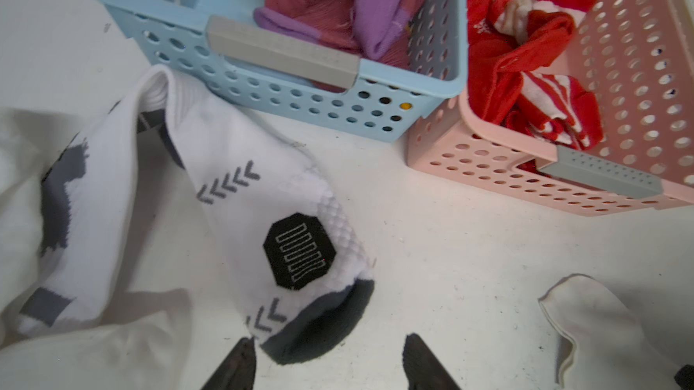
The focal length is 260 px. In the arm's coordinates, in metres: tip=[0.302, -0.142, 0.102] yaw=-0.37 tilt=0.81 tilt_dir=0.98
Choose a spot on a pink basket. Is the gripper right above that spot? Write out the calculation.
Pink basket: at (634, 57)
Spot straight below the gripper: (302, 325)
Gap right in the image: about 0.308 m
Gap up in the image: about 0.213 m
Image right, in the arm's axes = (cos(yaw), sin(yaw)) = (cos(-0.37), sin(-0.37)) = (0.932, -0.362)
Image up, in the arm's axes = (-sin(yaw), cos(yaw)) = (0.362, 0.932)
Move = gap right * image right + gap up * image up = 0.308 * (0.932, -0.362) + 0.213 * (0.362, 0.932) = (0.364, 0.087) m
Goal = tip + move = (0.302, -0.142) + (0.364, 0.087) = (0.666, -0.055) m
Distance to move = sqrt(0.364^2 + 0.087^2) = 0.374 m
Lined up (within 0.02 m)? 0.374 >= 0.02, so no
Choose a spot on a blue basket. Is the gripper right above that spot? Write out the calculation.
Blue basket: at (162, 4)
Spot straight below the gripper: (302, 325)
Gap right in the image: about -0.080 m
Gap up in the image: about 0.144 m
Image right, in the arm's axes = (cos(yaw), sin(yaw)) = (cos(-0.37), sin(-0.37)) = (0.932, -0.362)
Image up, in the arm's axes = (-sin(yaw), cos(yaw)) = (0.362, 0.932)
Move = gap right * image right + gap up * image up = -0.080 * (0.932, -0.362) + 0.144 * (0.362, 0.932) = (-0.022, 0.163) m
Goal = tip + move = (0.302, -0.142) + (-0.022, 0.163) = (0.280, 0.021) m
Distance to move = sqrt((-0.022)^2 + 0.163^2) = 0.164 m
Lined up (within 0.02 m)? 0.164 >= 0.02, so no
